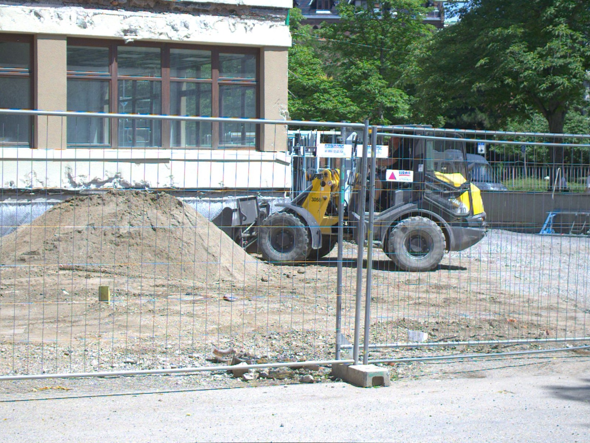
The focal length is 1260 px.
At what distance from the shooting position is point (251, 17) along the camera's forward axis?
3098cm

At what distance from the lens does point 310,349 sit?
11.4 metres

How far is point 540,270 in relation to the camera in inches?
858

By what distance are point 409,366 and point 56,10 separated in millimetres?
20266

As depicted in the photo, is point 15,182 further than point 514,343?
Yes

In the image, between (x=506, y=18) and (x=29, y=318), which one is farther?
(x=506, y=18)

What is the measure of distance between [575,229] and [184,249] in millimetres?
19433

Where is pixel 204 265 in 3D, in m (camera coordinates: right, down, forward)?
(-1.35, 0.66, 18.84)

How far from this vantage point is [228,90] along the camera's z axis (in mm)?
30923

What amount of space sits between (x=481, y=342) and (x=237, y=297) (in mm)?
4497

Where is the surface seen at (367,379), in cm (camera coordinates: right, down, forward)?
(55, 118, 956)

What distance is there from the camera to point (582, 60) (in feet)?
127

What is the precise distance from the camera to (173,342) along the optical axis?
39.3ft

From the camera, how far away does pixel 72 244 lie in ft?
63.1

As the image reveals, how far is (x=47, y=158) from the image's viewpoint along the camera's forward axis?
28.4 m

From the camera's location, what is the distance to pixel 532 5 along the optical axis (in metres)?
40.1

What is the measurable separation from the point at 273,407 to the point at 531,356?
363cm

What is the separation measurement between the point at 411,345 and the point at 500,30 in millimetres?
29180

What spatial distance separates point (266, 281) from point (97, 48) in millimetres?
12596

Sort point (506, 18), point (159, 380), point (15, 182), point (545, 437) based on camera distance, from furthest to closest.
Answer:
point (506, 18)
point (15, 182)
point (159, 380)
point (545, 437)

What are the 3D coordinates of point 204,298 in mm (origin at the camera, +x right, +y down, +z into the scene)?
(-1124, 946, 15697)

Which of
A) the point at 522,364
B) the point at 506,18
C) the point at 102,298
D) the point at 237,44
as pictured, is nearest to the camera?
the point at 522,364

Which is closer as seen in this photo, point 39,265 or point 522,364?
point 522,364
